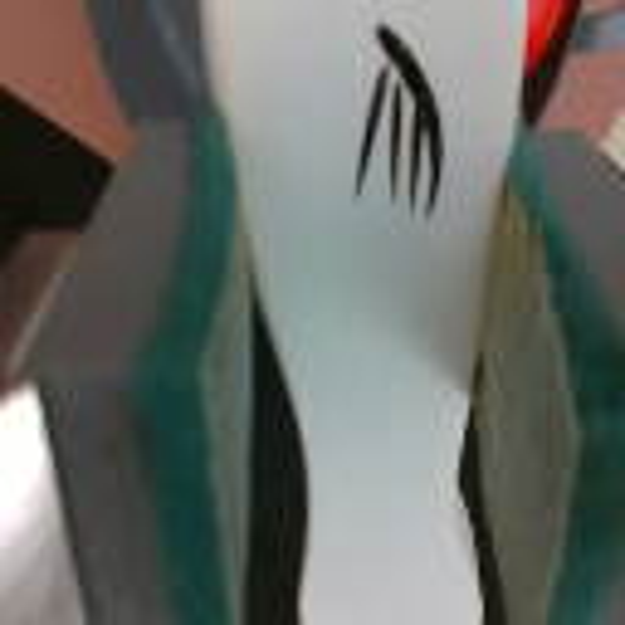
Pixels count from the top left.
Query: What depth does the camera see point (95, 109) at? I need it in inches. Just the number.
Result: 7.7
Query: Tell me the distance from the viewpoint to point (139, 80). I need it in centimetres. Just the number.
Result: 19.1
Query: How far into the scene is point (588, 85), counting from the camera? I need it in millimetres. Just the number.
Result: 198
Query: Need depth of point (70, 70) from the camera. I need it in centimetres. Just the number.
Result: 19.2
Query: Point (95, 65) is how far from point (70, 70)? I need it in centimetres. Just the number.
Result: 0.8
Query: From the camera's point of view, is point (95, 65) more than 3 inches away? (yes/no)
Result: yes
